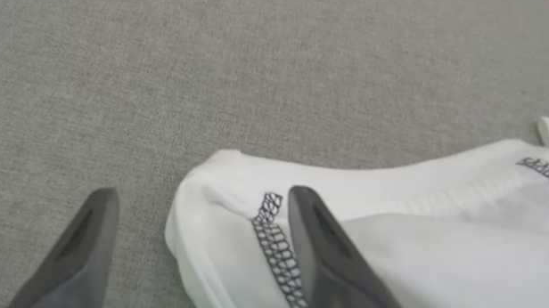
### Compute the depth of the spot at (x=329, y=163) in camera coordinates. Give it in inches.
Approx. 7.7in.

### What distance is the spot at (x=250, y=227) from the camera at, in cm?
Approx. 14.8cm.

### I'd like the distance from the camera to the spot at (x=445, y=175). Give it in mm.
Approx. 196mm.

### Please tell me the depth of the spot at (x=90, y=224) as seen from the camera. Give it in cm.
Approx. 9.4cm.

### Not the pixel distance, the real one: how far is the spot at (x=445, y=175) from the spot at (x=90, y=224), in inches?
Approx. 5.9in.

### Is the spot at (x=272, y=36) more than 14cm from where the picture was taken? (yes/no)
Yes.

